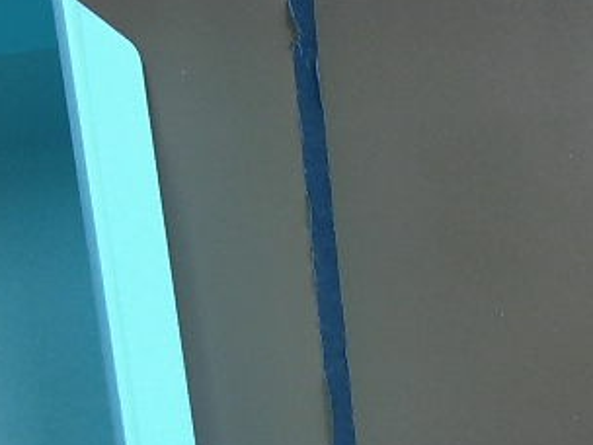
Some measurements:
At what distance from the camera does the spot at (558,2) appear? The spot at (558,2) appears at a camera distance of 34.6 cm.
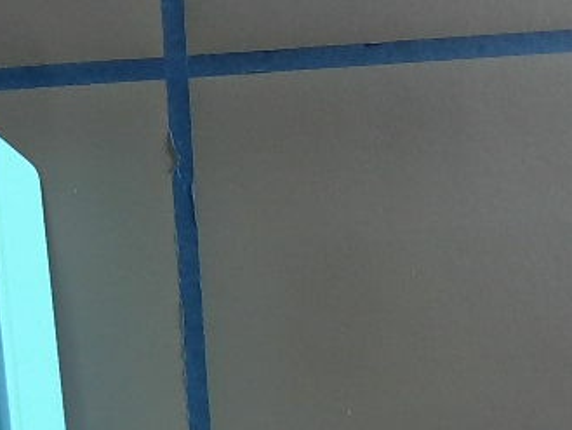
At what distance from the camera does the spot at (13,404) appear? The spot at (13,404) appears at a camera distance of 25.9 cm.
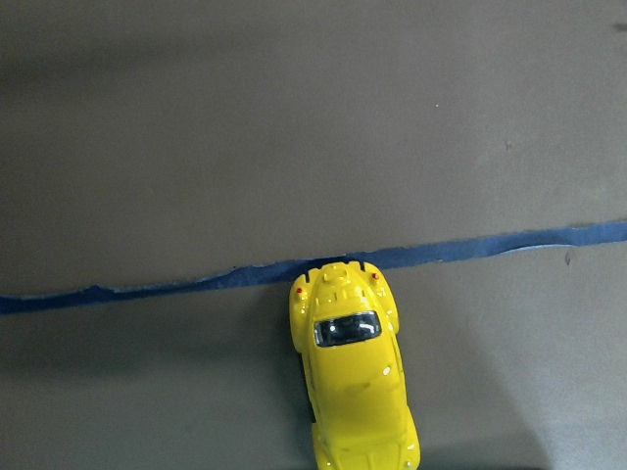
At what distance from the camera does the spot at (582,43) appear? The spot at (582,43) appears at a camera distance of 19.5 cm.
